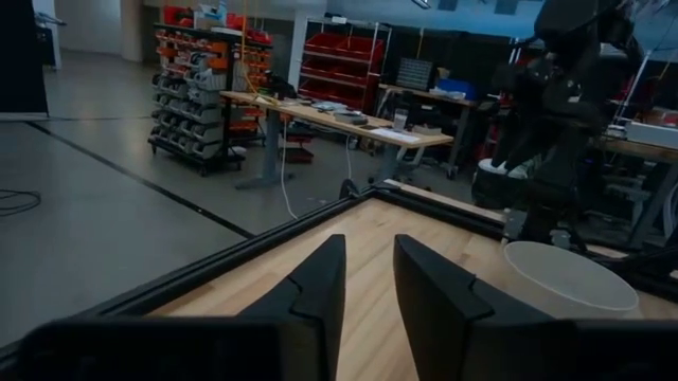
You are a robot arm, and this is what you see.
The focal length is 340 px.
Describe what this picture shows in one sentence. A robot gripper's two black fingers reach over a light wooden tabletop with a whitish bowl on it, in a workshop with workbenches, racks of bins and a grey floor.
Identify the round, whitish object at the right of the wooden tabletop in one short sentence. It is a bowl.
So is the spot at column 458, row 276 further from the camera than 0.04 metres, would you say? yep
Determine whether the spot at column 162, row 142 or the grey-white bowl @ column 567, row 280 is closer to the camera. the grey-white bowl @ column 567, row 280
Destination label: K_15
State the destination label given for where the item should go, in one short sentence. The destination label is K_15.
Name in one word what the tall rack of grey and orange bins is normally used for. Storage
How far off is the spot at column 653, row 313 from whoever took this picture? Measure in metres. 0.54 metres
